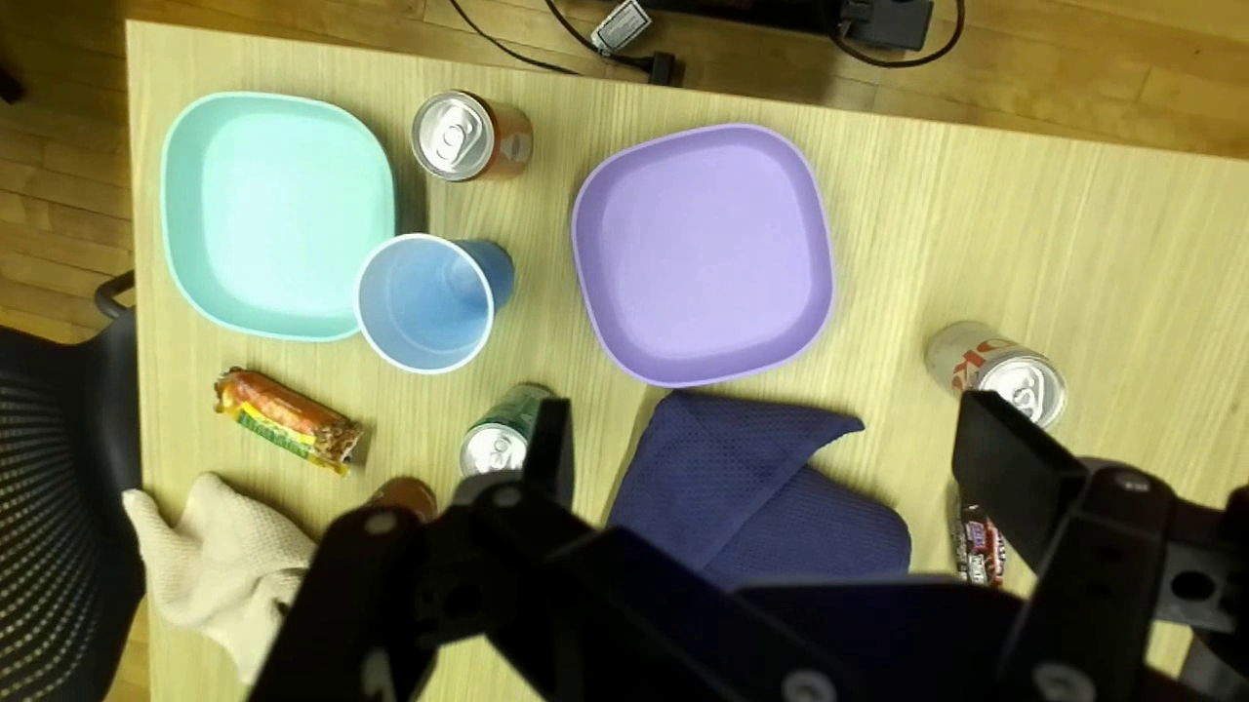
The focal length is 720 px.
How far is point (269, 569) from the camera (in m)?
0.61
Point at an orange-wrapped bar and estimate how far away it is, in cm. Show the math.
Location: (288, 420)
Opposite edges: (216, 383), (353, 452)
Size in pixels = sqrt((353 - 216)^2 + (452 - 383)^2) = 153 px
True size ≈ 12.4 cm
Distance from the camera = focal length * true size / size in pixels = 720 * 12.4 / 153 = 58.4 cm
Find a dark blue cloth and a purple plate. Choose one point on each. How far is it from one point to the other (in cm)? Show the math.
Dark blue cloth: pixel (751, 487), depth ≈ 54.5 cm
Purple plate: pixel (707, 254), depth ≈ 54.7 cm
Difference in the image plane ≈ 18.1 cm
Depth difference = 54.7 - 54.5 = 0.2 cm
Straight-line distance = sqrt(difference in the image plane^2 + depth difference^2) = sqrt(18.1^2 + 0.2^2) = 18.1 cm
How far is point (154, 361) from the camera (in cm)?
61.6
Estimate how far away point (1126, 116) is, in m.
1.19
